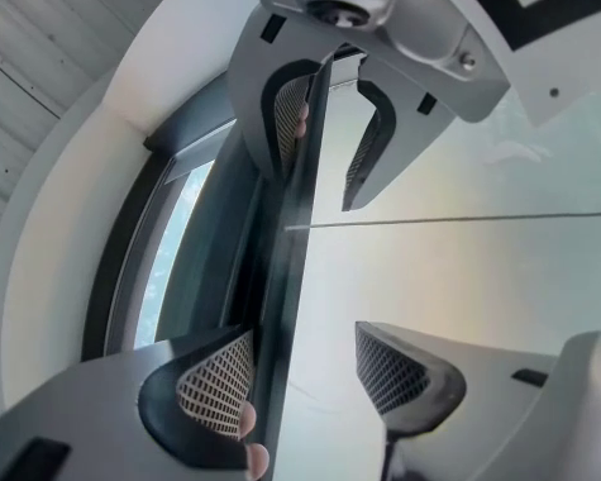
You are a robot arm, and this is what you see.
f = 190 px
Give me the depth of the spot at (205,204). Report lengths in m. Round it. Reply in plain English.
Looking through the camera, the spot at (205,204) is about 0.12 meters away.
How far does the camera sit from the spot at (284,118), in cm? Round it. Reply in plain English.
The camera is separated from the spot at (284,118) by 10 centimeters.
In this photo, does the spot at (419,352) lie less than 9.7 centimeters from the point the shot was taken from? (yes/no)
yes
